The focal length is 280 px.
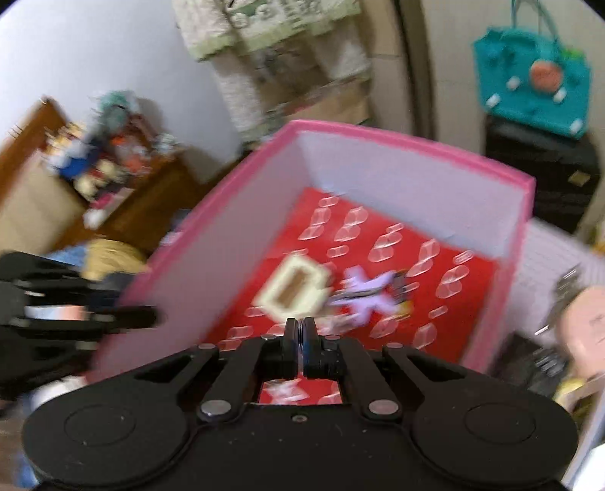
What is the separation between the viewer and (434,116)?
0.870 m

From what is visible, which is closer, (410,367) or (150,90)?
(410,367)

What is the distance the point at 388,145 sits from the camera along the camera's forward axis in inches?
7.96

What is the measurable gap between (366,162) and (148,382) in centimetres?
22.5

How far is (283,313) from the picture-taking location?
0.714 ft

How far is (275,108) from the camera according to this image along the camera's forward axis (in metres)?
1.118

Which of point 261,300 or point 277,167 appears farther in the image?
point 277,167

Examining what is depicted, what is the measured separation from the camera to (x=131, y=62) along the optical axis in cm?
90.8

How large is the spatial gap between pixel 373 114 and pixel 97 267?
1.321 metres

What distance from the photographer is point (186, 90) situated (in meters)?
1.169

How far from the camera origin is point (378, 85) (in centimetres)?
104.4

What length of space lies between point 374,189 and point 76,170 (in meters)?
1.160

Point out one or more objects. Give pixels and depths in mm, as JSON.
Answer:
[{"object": "box", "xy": [398, 139], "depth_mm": 192}]

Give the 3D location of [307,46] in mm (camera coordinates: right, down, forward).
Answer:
(25, -873, 1017)

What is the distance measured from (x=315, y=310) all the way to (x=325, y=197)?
0.123 meters

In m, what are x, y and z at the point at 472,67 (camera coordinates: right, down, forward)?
(0.514, -0.551, 0.620)

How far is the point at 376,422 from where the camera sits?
0.050 m
